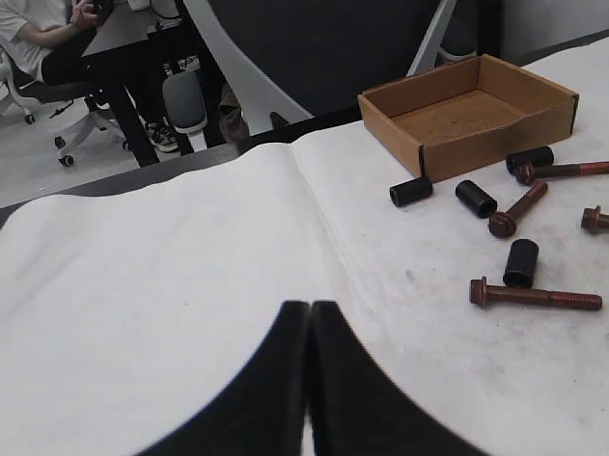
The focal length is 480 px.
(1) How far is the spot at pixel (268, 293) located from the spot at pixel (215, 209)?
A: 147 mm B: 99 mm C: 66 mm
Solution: A
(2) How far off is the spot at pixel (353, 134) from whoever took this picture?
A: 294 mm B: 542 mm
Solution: B
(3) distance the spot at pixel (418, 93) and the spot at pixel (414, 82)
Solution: 13 mm
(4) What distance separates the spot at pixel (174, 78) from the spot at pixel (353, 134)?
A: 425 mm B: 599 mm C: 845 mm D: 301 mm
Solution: B
